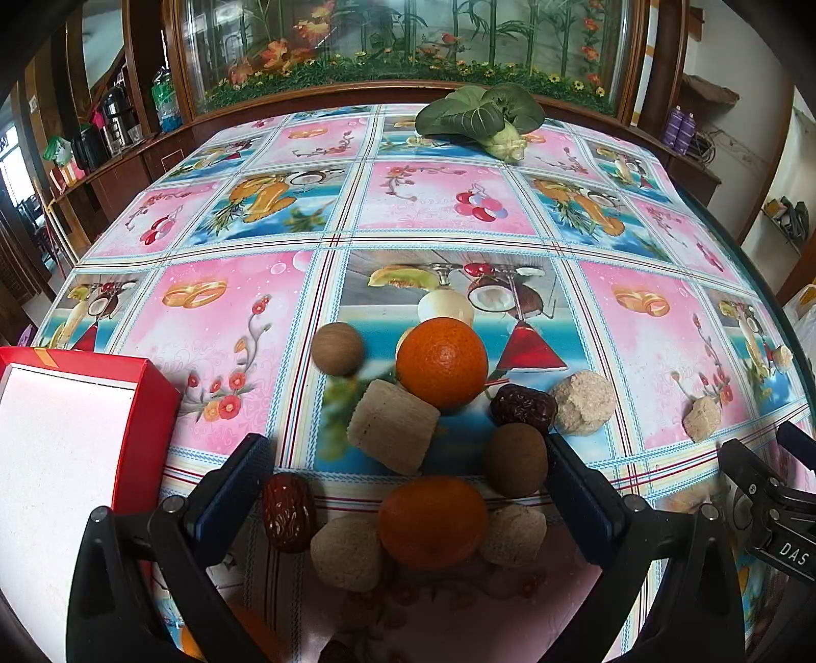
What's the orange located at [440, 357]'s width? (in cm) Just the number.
3.2
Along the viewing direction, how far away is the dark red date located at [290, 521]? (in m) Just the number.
0.084
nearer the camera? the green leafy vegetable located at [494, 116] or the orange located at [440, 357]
orange
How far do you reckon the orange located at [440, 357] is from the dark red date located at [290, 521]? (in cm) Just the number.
7.3
